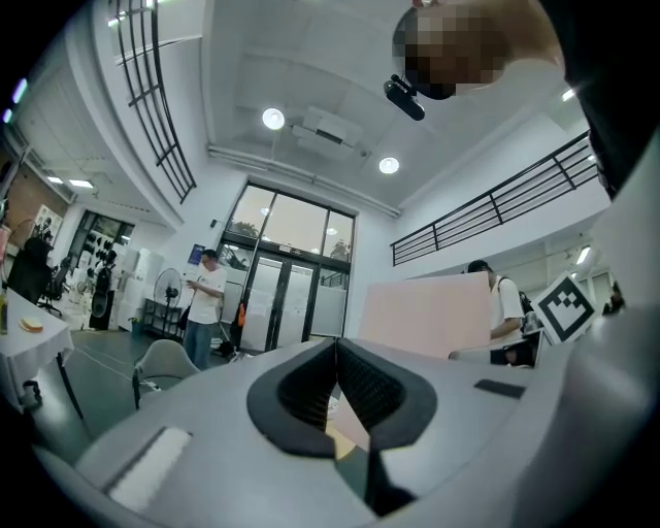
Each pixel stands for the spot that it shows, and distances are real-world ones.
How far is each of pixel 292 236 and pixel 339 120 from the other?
295.3cm

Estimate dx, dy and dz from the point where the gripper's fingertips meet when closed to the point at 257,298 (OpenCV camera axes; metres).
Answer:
(-1.645, 0.741, 3.066)

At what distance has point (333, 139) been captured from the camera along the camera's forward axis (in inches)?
104.76

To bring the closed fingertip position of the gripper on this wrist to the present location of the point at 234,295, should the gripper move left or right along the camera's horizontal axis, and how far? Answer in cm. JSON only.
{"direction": "left", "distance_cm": 205.2}

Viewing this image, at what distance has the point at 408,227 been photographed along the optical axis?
4.118 meters

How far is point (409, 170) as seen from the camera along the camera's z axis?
387.3 cm

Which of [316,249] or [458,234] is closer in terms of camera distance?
[458,234]

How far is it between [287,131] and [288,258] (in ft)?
11.148

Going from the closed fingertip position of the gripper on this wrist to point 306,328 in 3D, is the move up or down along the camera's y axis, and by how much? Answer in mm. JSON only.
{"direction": "down", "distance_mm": 1460}

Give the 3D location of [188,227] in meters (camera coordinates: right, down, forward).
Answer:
(-3.178, -0.776, 2.678)

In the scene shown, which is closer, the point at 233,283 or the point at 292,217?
the point at 233,283

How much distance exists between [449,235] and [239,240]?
184.29 inches

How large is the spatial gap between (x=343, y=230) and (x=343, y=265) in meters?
1.121

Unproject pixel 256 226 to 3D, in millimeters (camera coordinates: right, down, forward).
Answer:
(-1900, -907, 3631)

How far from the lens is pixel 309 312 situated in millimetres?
3502

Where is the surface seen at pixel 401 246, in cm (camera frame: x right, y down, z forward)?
(197.4, -43.9, 419.1)

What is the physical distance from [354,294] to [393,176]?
368.3 centimetres

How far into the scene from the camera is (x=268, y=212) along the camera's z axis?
151.11 inches

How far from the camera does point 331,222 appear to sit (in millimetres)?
4475

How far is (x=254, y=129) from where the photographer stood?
3.278m

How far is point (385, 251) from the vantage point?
4455mm

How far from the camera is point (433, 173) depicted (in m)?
3.381

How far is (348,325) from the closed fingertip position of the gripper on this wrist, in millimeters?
3740

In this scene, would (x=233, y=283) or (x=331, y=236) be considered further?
(x=331, y=236)

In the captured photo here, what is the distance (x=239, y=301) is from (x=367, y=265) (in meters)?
3.184
